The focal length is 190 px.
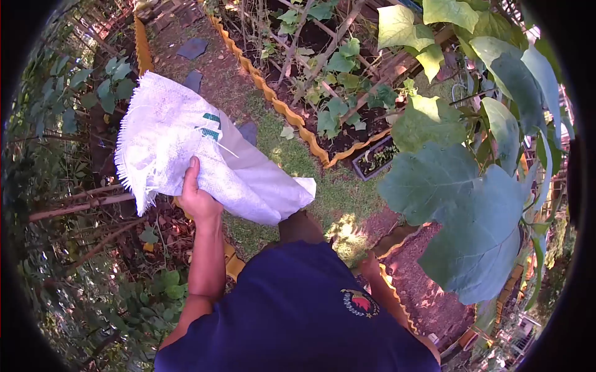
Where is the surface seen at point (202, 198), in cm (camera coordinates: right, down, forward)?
(-13.7, 2.5, 27.3)

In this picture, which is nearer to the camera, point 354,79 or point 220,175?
point 220,175

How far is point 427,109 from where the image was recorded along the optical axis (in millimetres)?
352

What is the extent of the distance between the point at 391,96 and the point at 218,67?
5.441 ft

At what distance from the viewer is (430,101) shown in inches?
13.60

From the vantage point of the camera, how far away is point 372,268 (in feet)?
1.895

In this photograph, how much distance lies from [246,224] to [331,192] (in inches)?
28.10

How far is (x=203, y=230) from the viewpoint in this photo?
298 millimetres

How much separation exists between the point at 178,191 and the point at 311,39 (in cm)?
182.4

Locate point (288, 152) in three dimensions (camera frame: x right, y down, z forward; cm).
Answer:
(-2.2, -23.5, 147.5)

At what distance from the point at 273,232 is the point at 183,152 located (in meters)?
1.280

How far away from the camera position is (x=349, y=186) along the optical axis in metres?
1.477

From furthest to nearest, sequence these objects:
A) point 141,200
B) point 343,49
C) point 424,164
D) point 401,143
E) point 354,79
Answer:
1. point 354,79
2. point 343,49
3. point 401,143
4. point 424,164
5. point 141,200

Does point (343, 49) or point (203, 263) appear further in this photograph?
point (343, 49)

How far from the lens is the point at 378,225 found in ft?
4.806

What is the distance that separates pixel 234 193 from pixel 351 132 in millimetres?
1196

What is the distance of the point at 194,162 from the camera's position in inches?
10.77

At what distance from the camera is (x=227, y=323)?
8.17 inches

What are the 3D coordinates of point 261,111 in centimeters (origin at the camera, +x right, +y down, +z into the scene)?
(-24.0, -57.7, 147.1)

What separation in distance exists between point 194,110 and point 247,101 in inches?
52.98

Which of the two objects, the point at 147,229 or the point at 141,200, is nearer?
the point at 141,200

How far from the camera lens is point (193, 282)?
32.1 centimetres

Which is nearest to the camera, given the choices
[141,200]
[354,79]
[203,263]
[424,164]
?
[141,200]
